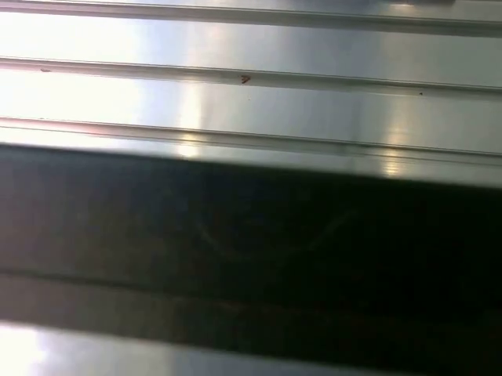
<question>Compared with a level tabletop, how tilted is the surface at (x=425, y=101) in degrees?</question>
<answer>0°.</answer>
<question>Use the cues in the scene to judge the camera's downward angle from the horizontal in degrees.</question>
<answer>87°.</answer>
